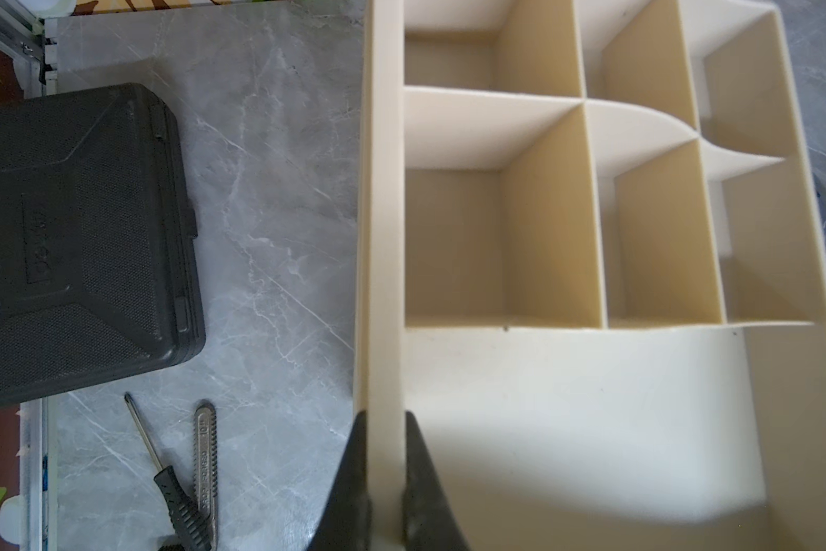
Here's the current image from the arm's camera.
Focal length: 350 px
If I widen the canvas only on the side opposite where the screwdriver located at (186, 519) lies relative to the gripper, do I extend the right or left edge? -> Right.
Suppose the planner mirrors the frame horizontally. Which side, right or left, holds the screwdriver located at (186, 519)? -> Right.
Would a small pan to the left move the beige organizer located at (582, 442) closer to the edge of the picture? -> Yes.
